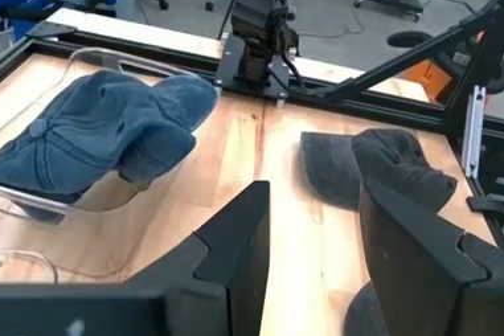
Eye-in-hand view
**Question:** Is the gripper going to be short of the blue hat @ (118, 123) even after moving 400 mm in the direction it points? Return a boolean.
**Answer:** False

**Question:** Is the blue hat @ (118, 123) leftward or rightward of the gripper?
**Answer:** The blue hat @ (118, 123)? left.

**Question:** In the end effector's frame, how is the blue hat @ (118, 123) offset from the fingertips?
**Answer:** You'd move 159 mm left, 76 mm down and 276 mm forward.

